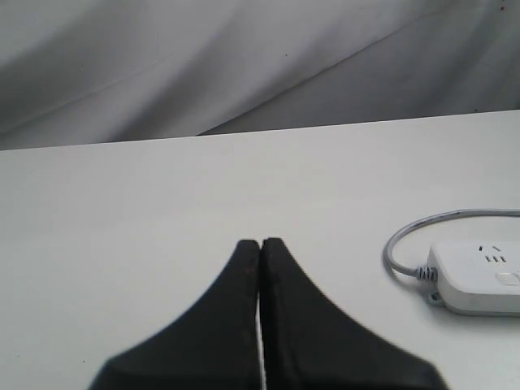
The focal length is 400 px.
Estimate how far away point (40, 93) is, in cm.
86.6
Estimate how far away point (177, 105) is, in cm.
92.4
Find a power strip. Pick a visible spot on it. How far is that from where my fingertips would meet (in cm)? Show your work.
Where the fingertips would meet: at (264, 283), depth: about 12.0 cm
Power strip: at (477, 283), depth: about 32.4 cm
Ahead = object depth - fingertip depth = 32.4 - 12.0 = 20.4 cm
Right of the fingertips: about 17.4 cm
Down from the fingertips: about 5.4 cm
Straight-line distance = sqrt(ahead^2 + right^2 + down^2) = sqrt(20.4^2 + 17.4^2 + 5.4^2) = 27.4 cm
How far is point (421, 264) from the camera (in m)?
0.39
